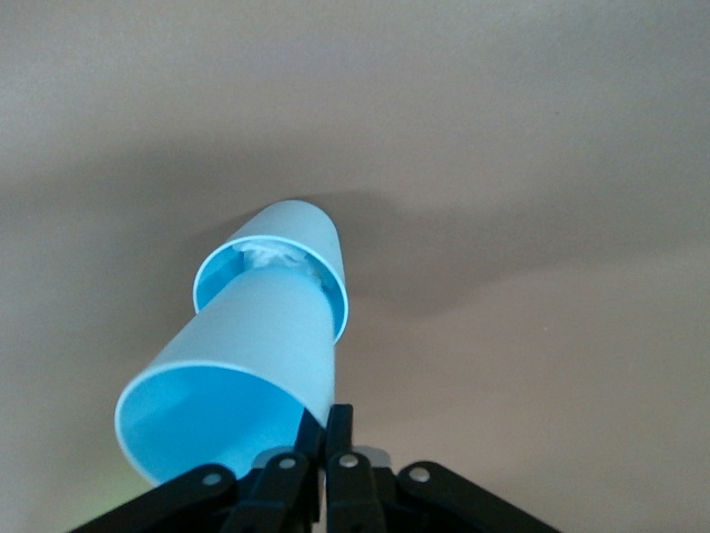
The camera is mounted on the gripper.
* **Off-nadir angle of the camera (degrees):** 27
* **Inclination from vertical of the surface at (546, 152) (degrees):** 90
